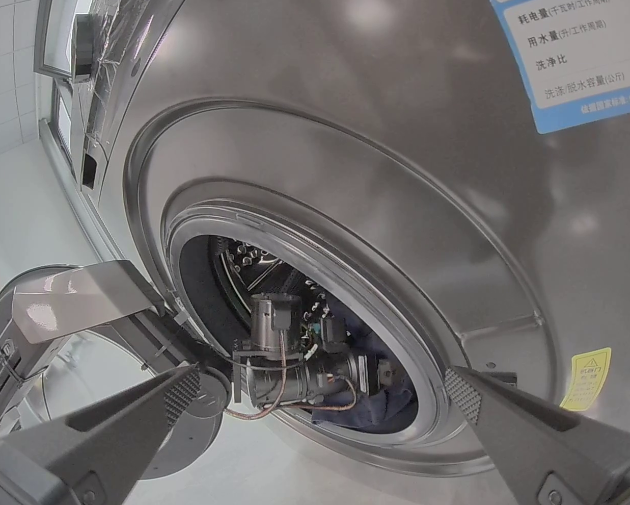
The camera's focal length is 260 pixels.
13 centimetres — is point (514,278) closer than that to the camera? Yes
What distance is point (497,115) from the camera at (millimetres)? Depth: 62 millimetres.
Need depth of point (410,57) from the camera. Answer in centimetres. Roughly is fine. That's 6 centimetres.
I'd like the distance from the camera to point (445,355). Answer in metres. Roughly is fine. The camera is 0.14 metres from point (445,355).
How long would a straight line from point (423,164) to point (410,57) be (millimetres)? I'd say 35 millimetres.
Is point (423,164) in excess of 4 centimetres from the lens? Yes
